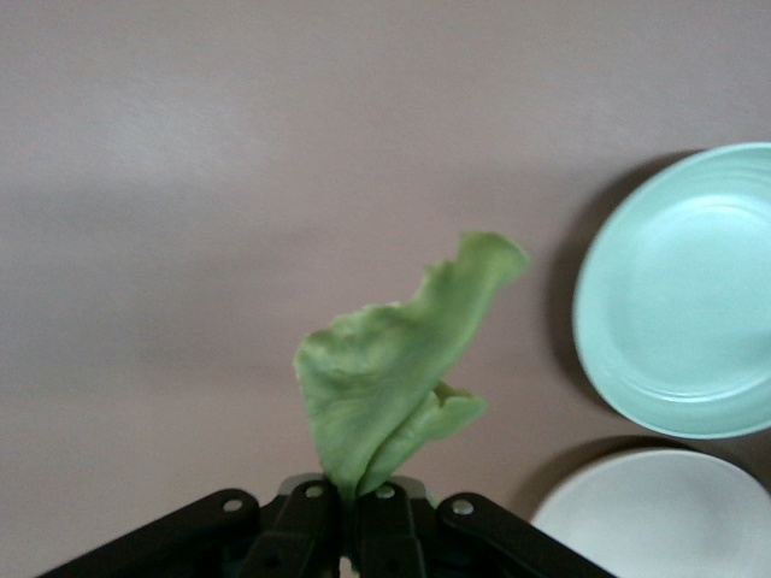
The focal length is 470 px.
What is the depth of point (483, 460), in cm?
36.1
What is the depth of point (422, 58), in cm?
28.4
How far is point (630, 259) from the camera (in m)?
0.306
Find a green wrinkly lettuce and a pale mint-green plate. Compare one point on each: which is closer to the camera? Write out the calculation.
Green wrinkly lettuce: pixel (370, 372), depth ≈ 11.9 cm
Pale mint-green plate: pixel (672, 304), depth ≈ 31.6 cm
Compare the depths: 11.9 < 31.6
Closer to the camera: green wrinkly lettuce
